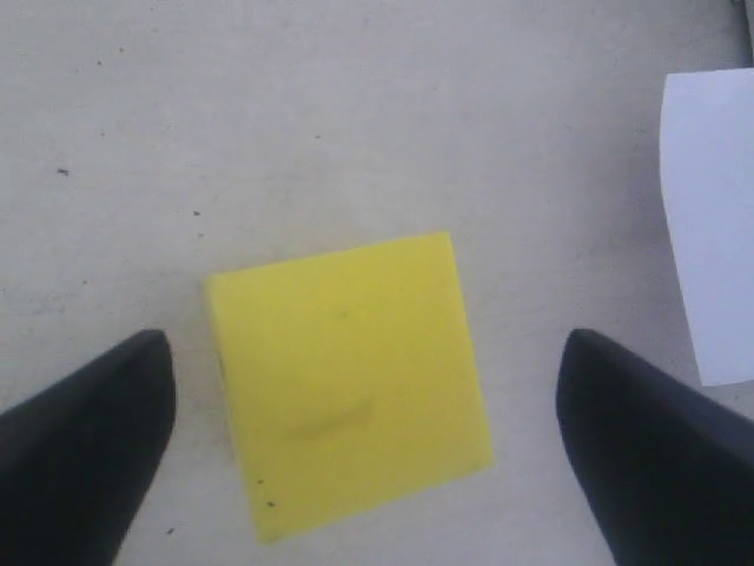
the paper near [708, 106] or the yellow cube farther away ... paper
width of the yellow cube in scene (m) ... 0.059
